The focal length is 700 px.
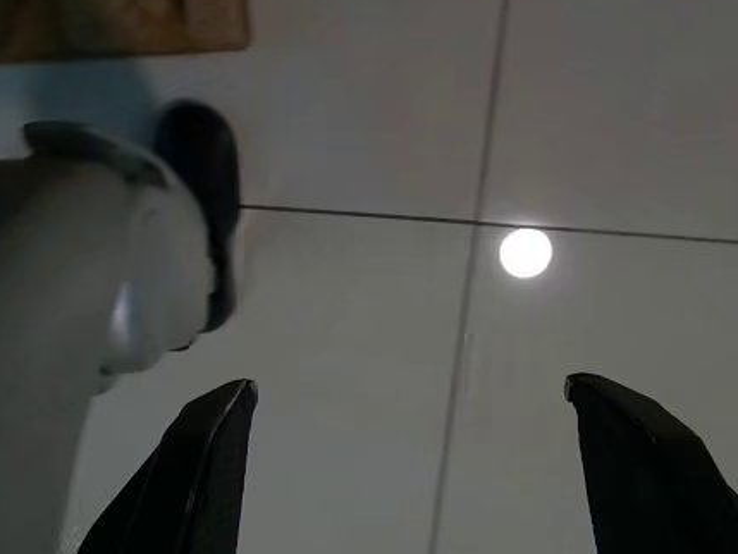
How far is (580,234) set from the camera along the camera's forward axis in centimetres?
61.4

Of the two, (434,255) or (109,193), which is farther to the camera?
(434,255)

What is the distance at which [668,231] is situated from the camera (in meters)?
0.616

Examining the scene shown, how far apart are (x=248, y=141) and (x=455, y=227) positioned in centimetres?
19.1

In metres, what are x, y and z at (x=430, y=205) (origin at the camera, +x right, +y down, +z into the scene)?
(0.053, -0.061, 0.605)

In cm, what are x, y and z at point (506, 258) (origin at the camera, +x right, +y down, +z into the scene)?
(12.1, -1.6, 61.9)

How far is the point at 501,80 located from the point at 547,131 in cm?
5.9

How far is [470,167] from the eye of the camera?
597 mm

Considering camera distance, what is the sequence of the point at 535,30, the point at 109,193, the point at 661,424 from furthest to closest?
the point at 535,30 > the point at 109,193 > the point at 661,424

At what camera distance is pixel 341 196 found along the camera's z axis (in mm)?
600

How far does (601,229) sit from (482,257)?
0.347 feet

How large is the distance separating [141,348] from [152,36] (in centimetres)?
34.3

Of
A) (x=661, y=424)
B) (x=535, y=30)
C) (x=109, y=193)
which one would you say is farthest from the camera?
(x=535, y=30)

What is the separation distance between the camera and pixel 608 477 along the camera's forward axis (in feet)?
0.325

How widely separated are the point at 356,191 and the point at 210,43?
166 millimetres

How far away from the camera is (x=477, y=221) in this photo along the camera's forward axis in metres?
0.609

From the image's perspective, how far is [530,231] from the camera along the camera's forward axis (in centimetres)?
61.3

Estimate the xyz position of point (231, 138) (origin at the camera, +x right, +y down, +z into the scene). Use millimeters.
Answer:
(-114, -114, 575)

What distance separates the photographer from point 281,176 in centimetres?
59.4

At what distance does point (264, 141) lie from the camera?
0.585 metres

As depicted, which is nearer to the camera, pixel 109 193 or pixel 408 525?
pixel 109 193

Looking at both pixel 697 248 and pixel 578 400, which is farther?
pixel 697 248
